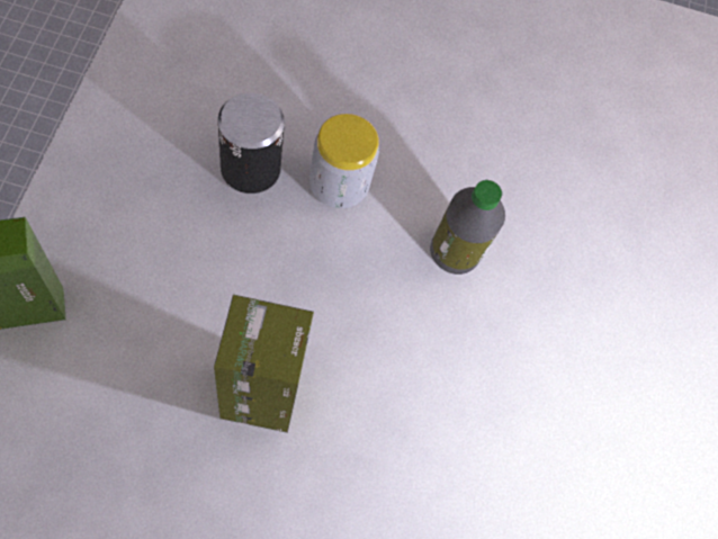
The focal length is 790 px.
### Compute the depth of the bottle seen at (468, 227) in camera coordinates.
About 34.1 inches.

### please estimate depth for the jar seen at (343, 160)
About 34.9 inches.

### How far away from the viewer does the can seen at (250, 142) sit?
About 34.3 inches.

### How much extra depth does point (631, 50) have over point (260, 102)?
About 9.9 inches.

### Say the depth of point (326, 144).
About 35.1 inches.

